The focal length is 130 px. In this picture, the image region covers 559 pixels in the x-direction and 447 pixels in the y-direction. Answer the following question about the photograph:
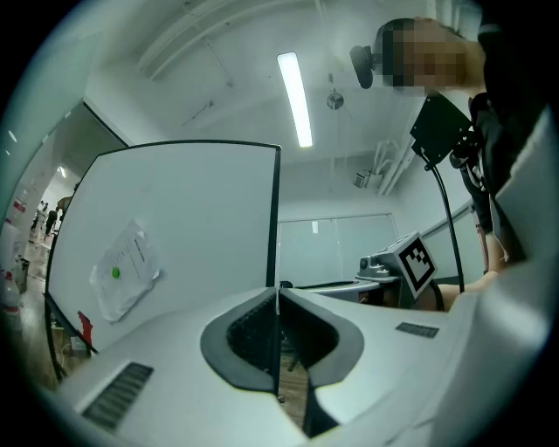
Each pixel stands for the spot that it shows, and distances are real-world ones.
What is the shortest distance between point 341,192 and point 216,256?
283.0 centimetres

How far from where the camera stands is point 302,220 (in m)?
2.63

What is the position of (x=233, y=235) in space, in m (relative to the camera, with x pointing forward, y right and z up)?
(0.320, -0.114, -0.031)

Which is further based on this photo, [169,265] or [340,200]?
[340,200]

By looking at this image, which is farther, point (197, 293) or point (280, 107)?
point (280, 107)

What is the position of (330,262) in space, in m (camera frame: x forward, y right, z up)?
(2.221, 0.918, -0.707)

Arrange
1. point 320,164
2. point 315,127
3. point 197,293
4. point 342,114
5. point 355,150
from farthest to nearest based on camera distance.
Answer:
point 320,164 → point 355,150 → point 315,127 → point 342,114 → point 197,293

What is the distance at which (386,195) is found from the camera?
7.544 ft

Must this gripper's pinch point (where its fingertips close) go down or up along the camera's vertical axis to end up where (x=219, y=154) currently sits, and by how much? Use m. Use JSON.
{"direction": "up", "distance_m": 0.300}

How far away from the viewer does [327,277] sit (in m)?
2.15

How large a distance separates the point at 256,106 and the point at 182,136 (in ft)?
4.33

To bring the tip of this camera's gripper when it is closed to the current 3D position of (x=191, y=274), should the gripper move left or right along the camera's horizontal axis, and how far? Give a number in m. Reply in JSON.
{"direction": "left", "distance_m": 0.214}

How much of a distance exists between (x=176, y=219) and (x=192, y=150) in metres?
0.30

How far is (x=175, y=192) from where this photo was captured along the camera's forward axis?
342 mm

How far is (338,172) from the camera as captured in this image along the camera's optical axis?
2.73 metres

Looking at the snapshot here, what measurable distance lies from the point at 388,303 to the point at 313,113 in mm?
2573

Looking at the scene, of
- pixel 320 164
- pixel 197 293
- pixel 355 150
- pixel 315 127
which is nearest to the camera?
pixel 197 293

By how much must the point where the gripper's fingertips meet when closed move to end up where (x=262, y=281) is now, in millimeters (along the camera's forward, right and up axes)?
(176, -46, -81)

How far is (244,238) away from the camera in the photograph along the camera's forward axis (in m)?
0.32

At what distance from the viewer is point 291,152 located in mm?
2606

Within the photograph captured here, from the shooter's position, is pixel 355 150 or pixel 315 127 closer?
pixel 315 127

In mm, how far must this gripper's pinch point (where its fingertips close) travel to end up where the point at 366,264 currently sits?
153

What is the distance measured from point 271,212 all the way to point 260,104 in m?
2.31

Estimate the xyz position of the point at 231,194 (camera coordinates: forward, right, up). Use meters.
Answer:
(0.365, -0.140, 0.083)

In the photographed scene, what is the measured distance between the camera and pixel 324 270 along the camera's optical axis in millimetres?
2203

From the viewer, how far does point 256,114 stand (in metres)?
1.85

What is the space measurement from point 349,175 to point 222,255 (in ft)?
10.18
